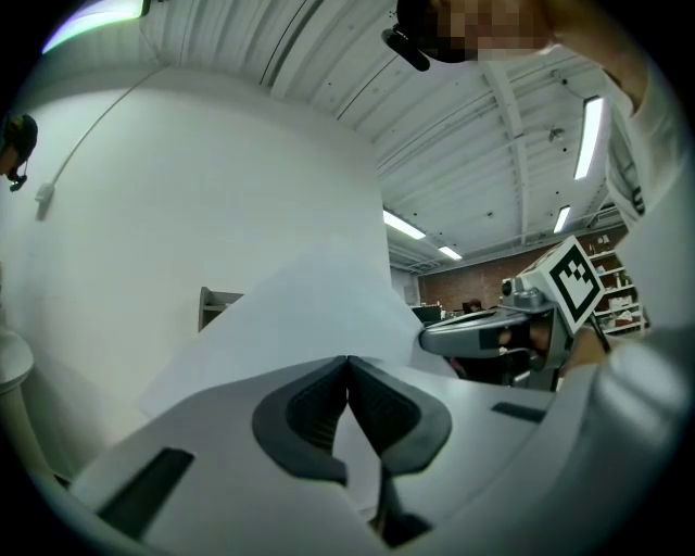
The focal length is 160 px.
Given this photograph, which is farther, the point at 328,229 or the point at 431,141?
the point at 431,141

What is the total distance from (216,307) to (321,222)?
62.0 centimetres

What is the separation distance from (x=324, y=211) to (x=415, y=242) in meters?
3.217

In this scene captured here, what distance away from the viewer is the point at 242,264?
55.8 cm

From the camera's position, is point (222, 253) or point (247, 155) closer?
point (222, 253)

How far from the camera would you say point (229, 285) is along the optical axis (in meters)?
0.516

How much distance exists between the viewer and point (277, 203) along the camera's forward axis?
68.7cm

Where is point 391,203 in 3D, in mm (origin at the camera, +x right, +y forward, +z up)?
(685, 2389, 1143)

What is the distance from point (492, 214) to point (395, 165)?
228.4cm

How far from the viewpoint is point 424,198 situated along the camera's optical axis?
87.38 inches

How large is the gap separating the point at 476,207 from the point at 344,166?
2608 millimetres

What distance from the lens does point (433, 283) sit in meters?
5.058

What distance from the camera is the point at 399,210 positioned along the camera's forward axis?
2.544 m

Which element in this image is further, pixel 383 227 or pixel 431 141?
pixel 431 141

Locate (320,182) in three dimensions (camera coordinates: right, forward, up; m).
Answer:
(-0.155, 0.870, 0.545)

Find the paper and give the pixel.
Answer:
[294,316]

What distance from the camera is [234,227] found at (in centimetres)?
55.6

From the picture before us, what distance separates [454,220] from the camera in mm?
2760
